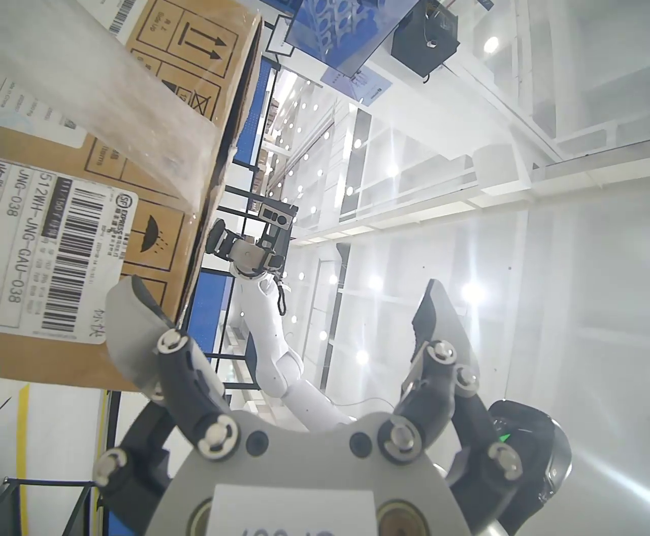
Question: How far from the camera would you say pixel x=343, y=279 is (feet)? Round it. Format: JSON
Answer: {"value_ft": 19}

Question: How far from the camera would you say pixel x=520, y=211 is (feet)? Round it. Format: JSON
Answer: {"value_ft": 14}

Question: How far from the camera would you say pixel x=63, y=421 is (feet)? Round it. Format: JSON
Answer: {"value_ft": 5}

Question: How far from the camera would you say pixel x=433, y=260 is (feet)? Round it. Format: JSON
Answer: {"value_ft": 16}

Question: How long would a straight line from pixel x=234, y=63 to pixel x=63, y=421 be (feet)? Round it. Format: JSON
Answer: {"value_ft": 9}

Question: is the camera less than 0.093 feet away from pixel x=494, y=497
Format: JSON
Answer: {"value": false}

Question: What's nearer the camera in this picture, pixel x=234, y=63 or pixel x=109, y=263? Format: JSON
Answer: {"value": "pixel x=109, y=263"}

